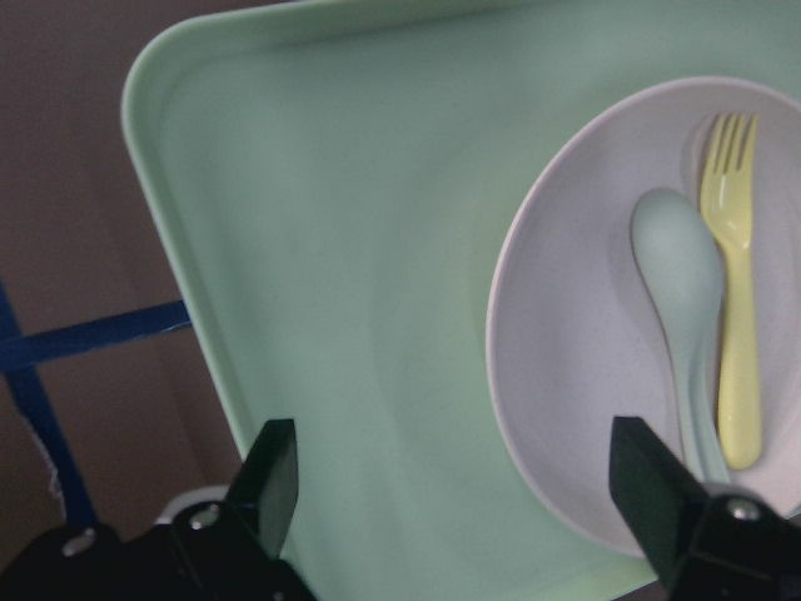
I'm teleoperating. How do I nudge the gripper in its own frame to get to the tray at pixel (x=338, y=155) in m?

0.040 meters to the left, 0.078 meters up and 0.073 meters forward

